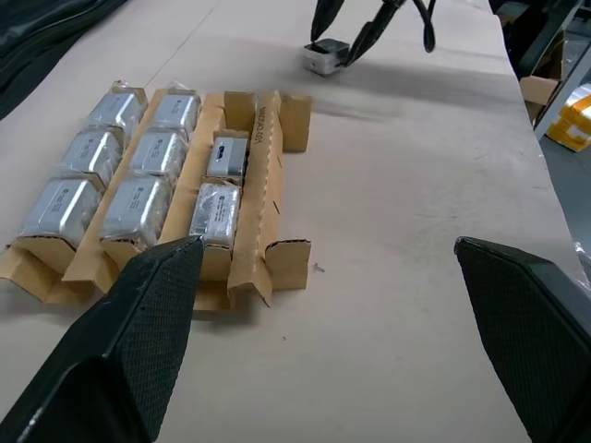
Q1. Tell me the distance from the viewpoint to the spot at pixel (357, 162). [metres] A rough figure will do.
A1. 0.30

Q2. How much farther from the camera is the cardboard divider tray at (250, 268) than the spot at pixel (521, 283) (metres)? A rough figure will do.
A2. 0.12

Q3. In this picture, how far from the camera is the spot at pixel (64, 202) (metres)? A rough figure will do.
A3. 0.21

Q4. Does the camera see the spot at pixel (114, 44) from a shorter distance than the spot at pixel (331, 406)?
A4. no

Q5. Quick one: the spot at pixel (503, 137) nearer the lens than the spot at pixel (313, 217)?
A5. no

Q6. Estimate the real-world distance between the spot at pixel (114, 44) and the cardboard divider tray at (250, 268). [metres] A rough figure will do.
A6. 0.38

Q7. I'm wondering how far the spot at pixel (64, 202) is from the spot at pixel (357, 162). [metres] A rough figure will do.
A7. 0.21

